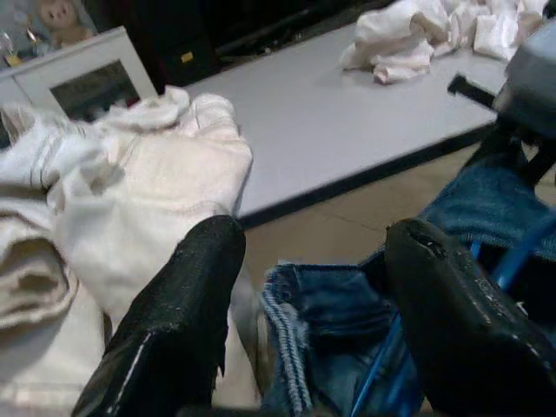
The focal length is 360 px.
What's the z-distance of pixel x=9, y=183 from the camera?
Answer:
10.3 in
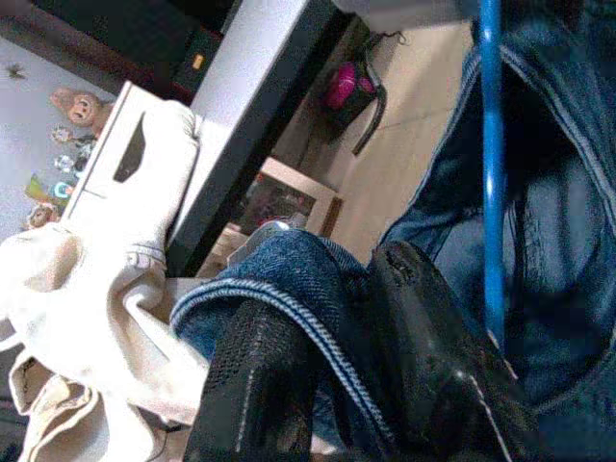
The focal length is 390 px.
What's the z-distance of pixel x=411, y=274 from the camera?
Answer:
2.9 in
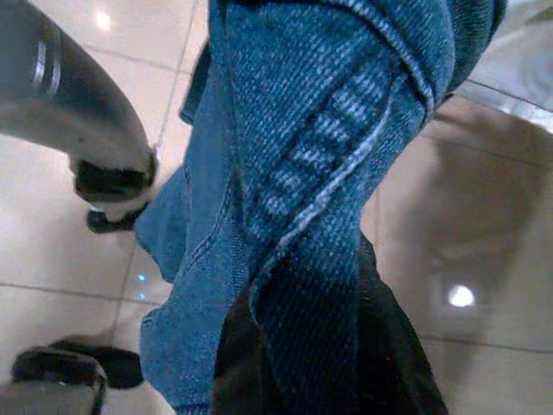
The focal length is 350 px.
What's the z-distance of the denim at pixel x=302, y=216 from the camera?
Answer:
2.3 in
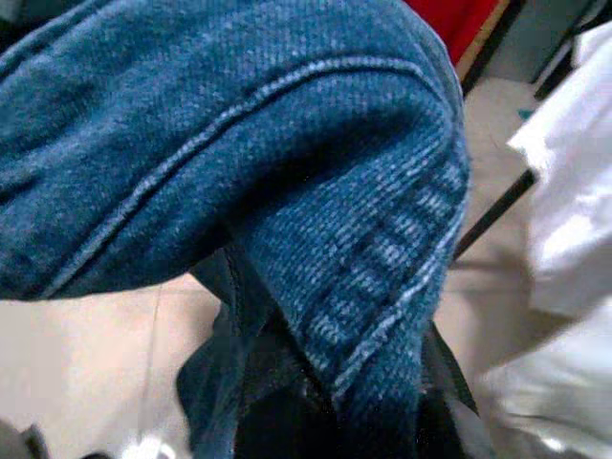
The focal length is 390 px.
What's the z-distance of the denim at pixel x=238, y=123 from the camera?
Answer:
2.3 in
